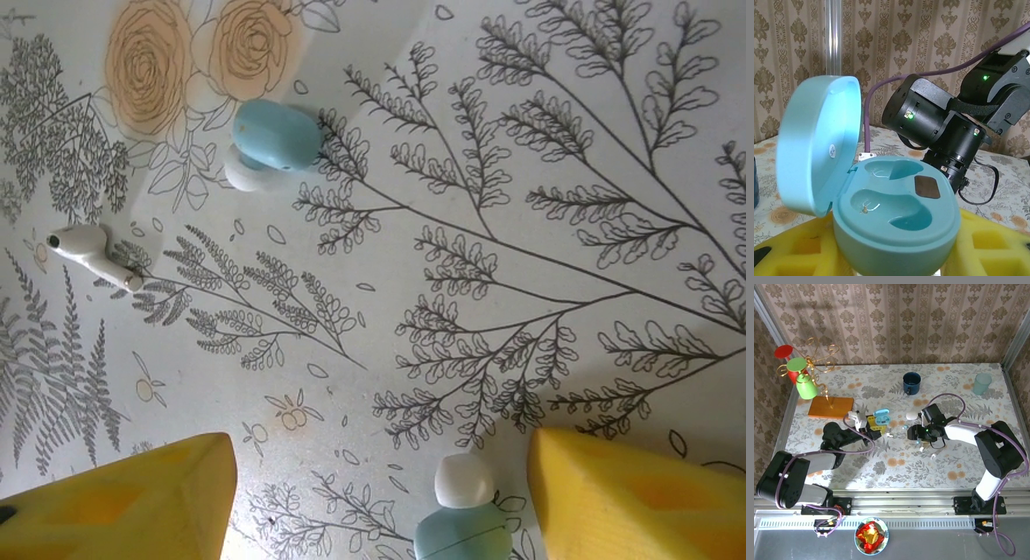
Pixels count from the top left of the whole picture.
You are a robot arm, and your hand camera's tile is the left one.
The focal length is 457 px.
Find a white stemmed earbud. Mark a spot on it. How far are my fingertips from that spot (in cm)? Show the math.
Where the fingertips would meet: at (382, 453), depth: about 9.3 cm
White stemmed earbud: at (97, 256), depth: about 15.0 cm
Ahead = object depth - fingertip depth = 15.0 - 9.3 = 5.7 cm
Right of the fingertips: about -9.4 cm
Down from the fingertips: about -4.3 cm
Distance = sqrt(ahead^2 + right^2 + down^2) = sqrt(5.7^2 + (-9.4)^2 + (-4.3)^2) = 11.8 cm
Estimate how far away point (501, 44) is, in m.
0.087
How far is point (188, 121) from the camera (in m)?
0.130
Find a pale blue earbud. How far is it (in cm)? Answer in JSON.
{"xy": [466, 518], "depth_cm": 9.5}
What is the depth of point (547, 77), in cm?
8.4
